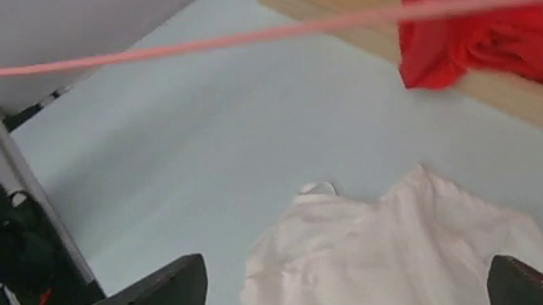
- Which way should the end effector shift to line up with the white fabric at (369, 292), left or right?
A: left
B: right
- B
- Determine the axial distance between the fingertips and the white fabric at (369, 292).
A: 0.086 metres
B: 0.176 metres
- B
